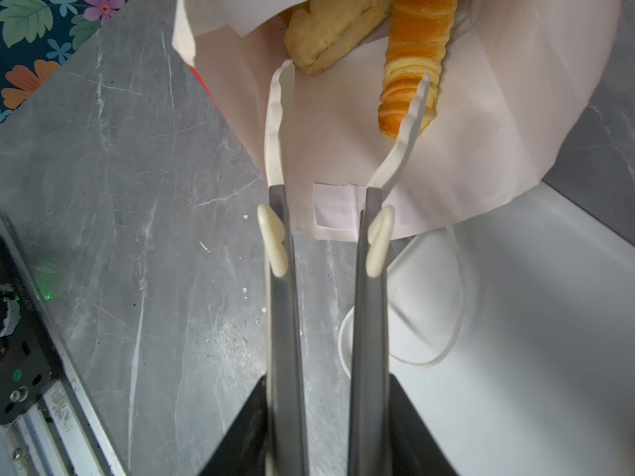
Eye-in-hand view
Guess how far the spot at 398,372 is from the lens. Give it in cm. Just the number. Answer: 23.2
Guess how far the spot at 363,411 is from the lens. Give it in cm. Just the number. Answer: 7.1
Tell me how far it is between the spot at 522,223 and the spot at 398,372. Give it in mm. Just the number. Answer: 159
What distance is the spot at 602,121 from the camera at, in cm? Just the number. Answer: 23.8
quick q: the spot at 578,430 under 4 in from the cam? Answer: no
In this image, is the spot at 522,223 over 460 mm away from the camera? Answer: no
